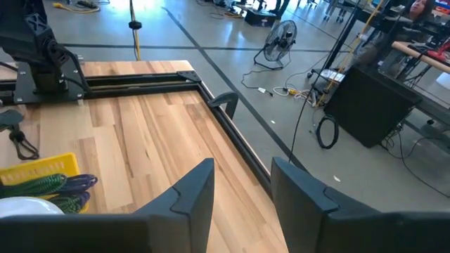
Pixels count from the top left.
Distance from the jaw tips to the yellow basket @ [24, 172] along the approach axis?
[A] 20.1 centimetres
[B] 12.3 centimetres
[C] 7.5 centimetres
A
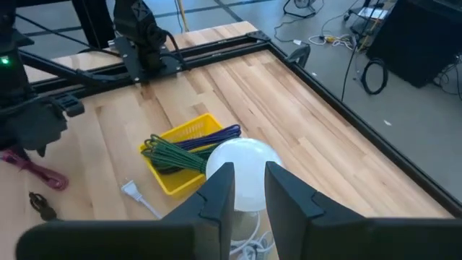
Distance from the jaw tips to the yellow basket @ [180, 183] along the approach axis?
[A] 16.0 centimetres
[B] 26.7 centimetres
B
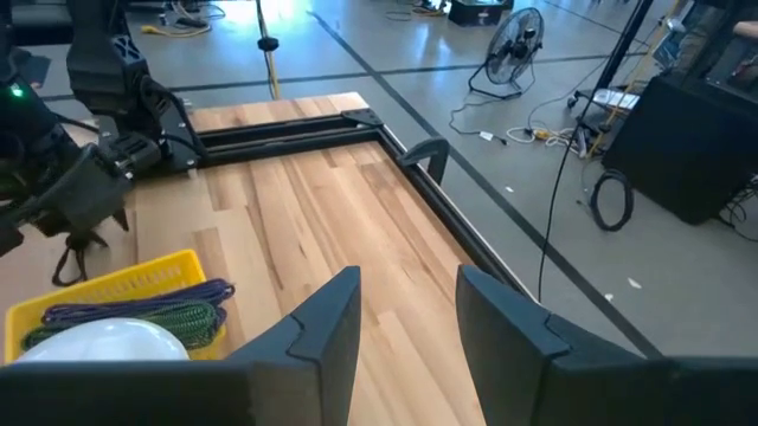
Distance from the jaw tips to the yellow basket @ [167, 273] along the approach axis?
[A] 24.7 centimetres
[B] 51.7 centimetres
A
